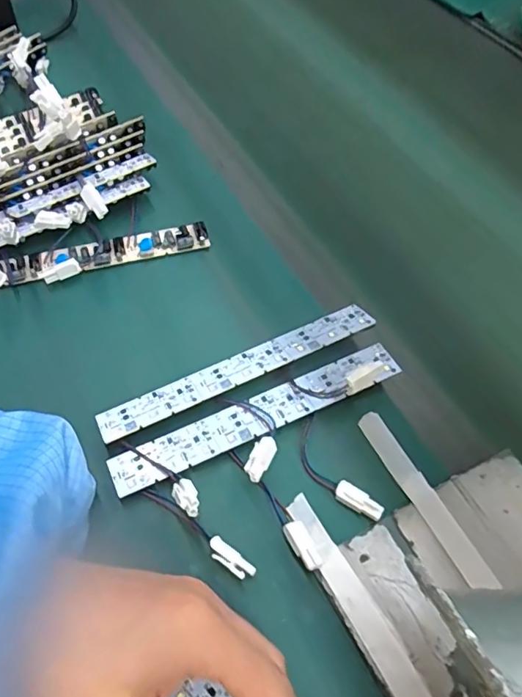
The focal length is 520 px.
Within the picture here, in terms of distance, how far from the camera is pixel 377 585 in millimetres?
300

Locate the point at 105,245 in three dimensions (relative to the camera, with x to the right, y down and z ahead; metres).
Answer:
(-0.120, -0.079, 0.378)

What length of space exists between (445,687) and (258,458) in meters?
0.138

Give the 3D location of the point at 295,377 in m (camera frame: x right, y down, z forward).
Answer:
(0.019, 0.017, 0.347)

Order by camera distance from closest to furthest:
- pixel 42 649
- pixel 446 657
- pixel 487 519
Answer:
pixel 42 649 → pixel 446 657 → pixel 487 519

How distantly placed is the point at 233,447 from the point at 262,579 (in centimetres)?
7.1

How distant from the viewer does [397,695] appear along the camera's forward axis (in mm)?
277

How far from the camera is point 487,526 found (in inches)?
12.73

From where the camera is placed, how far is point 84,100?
0.453 metres

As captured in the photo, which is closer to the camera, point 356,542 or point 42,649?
point 42,649

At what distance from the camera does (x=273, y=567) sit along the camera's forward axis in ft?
0.978

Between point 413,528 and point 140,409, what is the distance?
170 millimetres

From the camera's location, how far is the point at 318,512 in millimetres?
317

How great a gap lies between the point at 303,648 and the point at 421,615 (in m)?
0.064

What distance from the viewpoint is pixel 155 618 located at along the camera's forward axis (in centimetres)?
21.7

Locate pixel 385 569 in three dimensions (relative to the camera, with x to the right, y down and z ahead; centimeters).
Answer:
(6.3, 11.7, 30.4)

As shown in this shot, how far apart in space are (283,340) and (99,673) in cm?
21.4

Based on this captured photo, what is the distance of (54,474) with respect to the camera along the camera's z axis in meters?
0.238

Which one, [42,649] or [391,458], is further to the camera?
[391,458]

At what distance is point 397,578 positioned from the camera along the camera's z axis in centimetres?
30.3

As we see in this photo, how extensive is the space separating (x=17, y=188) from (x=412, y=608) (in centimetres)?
39.0

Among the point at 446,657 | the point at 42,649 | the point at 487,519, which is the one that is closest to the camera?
the point at 42,649
